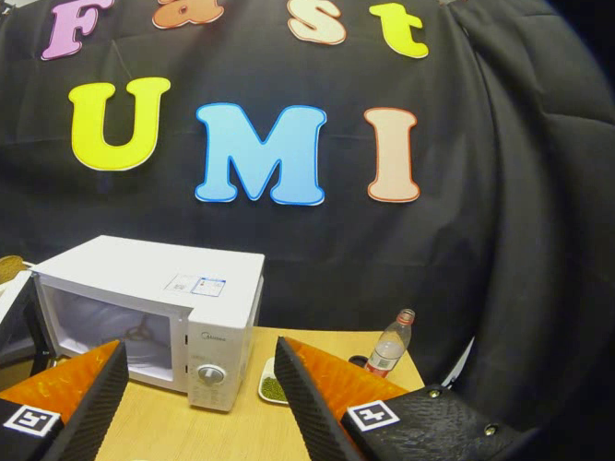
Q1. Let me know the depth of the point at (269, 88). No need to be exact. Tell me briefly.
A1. The point at (269, 88) lies at roughly 0.69 meters from the camera.

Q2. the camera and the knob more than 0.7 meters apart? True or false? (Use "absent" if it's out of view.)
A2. False

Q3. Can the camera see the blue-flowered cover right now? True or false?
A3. False

